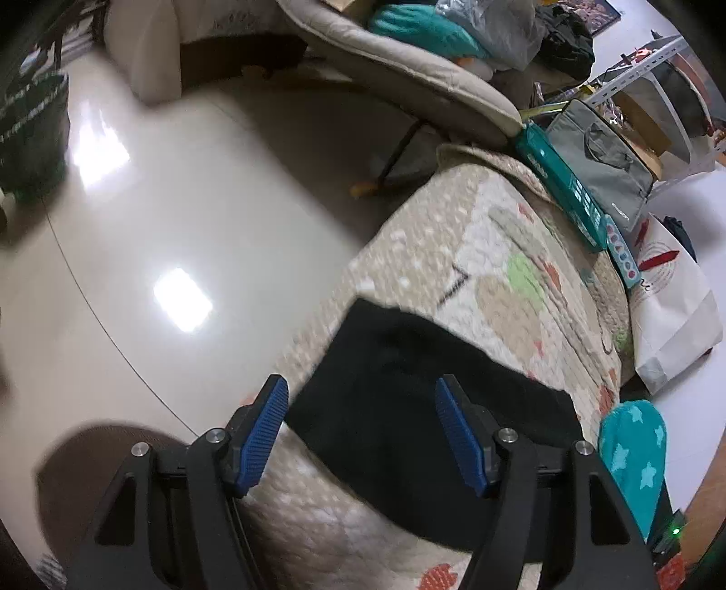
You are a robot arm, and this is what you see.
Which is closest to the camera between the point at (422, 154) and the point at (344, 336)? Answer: the point at (344, 336)
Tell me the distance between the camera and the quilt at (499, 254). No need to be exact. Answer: 32 centimeters
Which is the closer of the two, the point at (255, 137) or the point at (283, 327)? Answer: the point at (283, 327)
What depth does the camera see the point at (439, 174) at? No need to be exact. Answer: 47 centimeters
